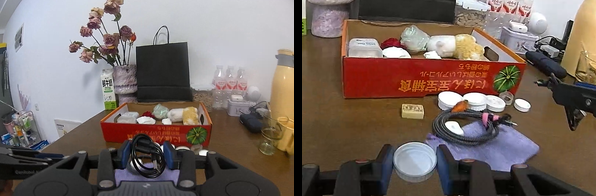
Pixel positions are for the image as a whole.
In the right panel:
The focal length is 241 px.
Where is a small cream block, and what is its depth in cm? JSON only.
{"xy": [412, 111], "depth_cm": 34.6}
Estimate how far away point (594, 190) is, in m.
0.243
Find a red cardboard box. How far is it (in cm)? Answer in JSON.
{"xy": [434, 79], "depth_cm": 38.3}
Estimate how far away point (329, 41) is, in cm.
58.6
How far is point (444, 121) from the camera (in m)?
0.321
